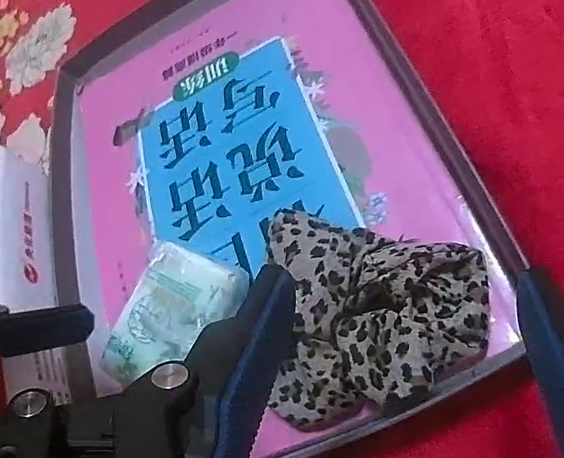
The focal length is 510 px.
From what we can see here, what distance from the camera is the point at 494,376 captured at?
18.7cm

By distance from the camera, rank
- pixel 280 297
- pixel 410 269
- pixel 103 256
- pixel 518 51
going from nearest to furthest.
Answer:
pixel 280 297 < pixel 410 269 < pixel 518 51 < pixel 103 256

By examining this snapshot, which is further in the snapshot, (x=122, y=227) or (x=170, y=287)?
(x=122, y=227)

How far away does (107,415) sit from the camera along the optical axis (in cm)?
8.2

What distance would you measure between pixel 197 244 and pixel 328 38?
14.1 centimetres

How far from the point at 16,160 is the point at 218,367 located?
257 millimetres

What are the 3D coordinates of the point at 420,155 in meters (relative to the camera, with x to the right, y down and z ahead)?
(0.066, -0.035, 0.235)

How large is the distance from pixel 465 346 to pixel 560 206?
73 millimetres

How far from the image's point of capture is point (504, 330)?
7.38 inches

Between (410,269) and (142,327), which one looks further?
(142,327)

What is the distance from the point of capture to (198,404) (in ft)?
0.271

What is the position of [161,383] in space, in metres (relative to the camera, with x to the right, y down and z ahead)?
(-0.022, 0.027, 0.086)

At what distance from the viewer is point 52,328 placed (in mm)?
212

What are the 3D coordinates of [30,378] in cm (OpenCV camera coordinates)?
(-12.8, 7.7, 22.3)

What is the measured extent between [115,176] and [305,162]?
0.138 meters

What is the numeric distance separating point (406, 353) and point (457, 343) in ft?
0.069

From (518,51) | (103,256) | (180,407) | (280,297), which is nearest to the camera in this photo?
(180,407)

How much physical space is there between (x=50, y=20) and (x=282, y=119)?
341 mm

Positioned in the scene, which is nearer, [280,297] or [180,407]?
[180,407]

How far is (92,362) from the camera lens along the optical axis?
0.881ft

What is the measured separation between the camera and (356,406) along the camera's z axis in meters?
0.193

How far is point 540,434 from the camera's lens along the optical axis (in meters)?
0.174

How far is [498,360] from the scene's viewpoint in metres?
0.171
